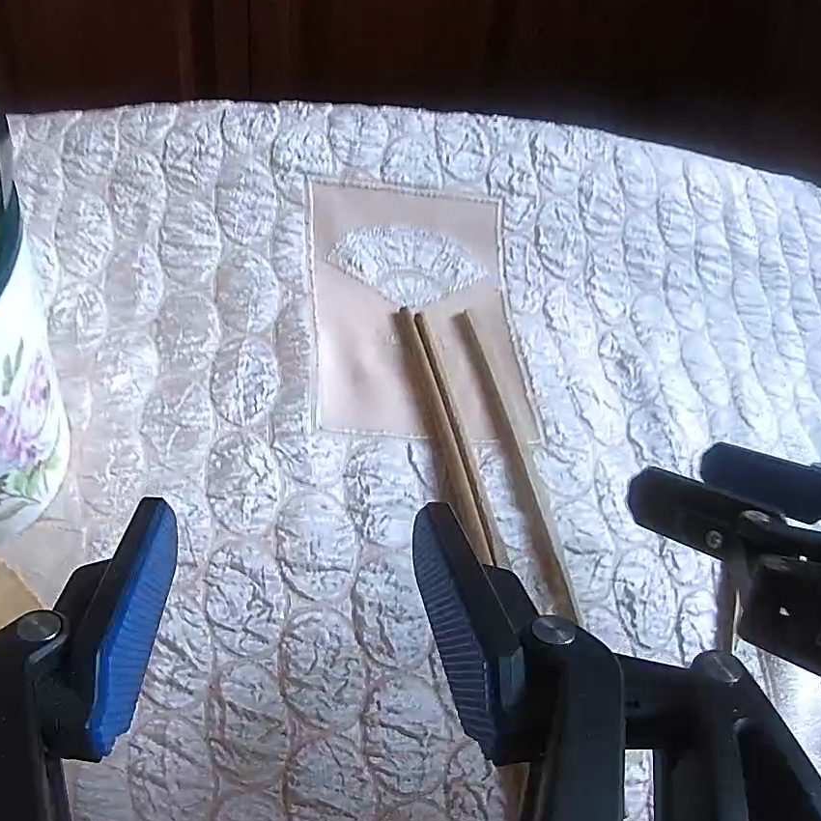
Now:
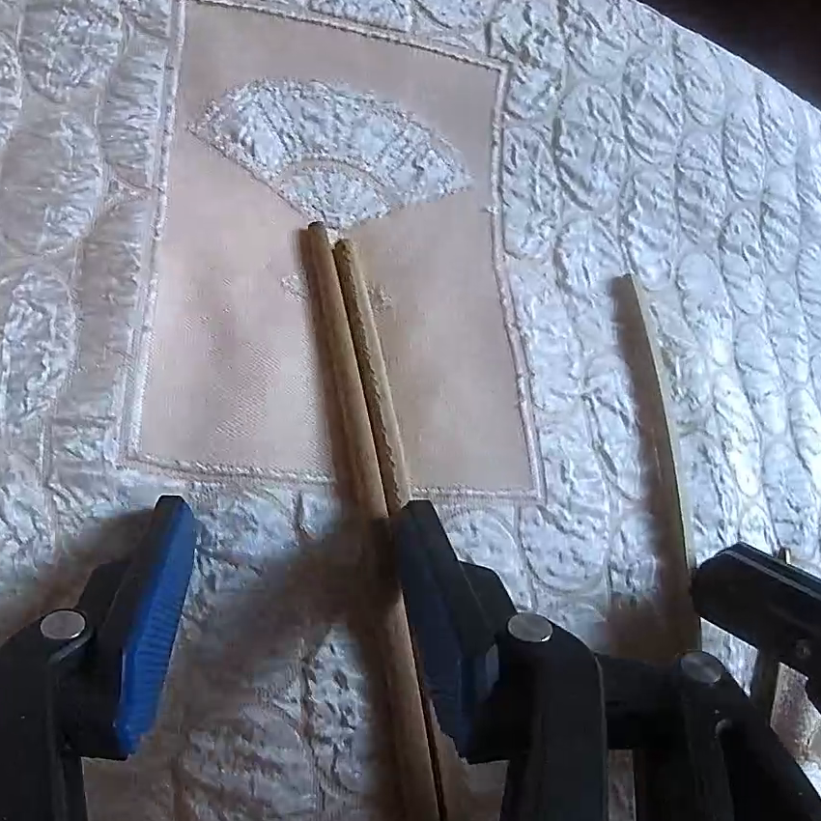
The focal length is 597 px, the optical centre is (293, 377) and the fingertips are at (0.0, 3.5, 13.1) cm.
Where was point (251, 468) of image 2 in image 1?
[382, 433]
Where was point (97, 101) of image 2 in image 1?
[267, 244]
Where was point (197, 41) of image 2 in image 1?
[321, 206]
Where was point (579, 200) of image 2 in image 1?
[556, 275]
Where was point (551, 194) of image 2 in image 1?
[537, 274]
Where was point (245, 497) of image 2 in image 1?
[381, 448]
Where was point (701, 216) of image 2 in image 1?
[646, 270]
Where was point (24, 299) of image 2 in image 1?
[246, 355]
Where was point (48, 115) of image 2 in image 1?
[239, 253]
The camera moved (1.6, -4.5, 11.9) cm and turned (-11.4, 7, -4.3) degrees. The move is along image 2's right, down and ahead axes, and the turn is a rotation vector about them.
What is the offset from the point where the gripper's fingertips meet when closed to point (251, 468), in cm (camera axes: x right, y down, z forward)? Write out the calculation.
Match in image 1: (382, 433)
Lens distortion: small
Without the rotation = (382, 433) rotated by (11.4, -7, 4.3) degrees = (308, 318)
Parallax in y = 318 - 468 = -150 px
Pixels from centre = 318 - 377 = -59 px
Depth = (focal length * move down - pixels from centre * move ahead) / parallax = (597 * (-4.5) - (-59) * 11.9) / (-150) = (-2686.5 - (-702.1)) / (-150) = -1984.4 / (-150) = 13.2 cm
Right of the camera = (x - centre x) * depth / focal length = (251 - 293) * 13.2 / 597 = -0.9 cm
Down from the camera = (y - centre y) * depth / focal length = (468 - 377) * 13.2 / 597 = 2.0 cm
Offset = (right, down, depth) - fingertips = (-0.9, 2.0, 13.2) - (0.0, 3.5, 13.1) = (-0.9, -1.5, 0.1) cm
If I closed now, would that point be between the fingertips? maybe
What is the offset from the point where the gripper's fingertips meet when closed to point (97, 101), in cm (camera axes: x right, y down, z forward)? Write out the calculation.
Match in image 1: (267, 244)
Lens distortion: too large to triangulate
Depth by eye ≈ 15.0 cm
Right of the camera ≈ -5.6 cm
Down from the camera ≈ -7.8 cm
Offset = (right, down, depth) - fingertips = (-5.6, -7.8, 15.0) - (0.0, 3.5, 13.1) = (-5.6, -11.3, 1.9) cm
If I closed now, would that point be between the fingertips? no
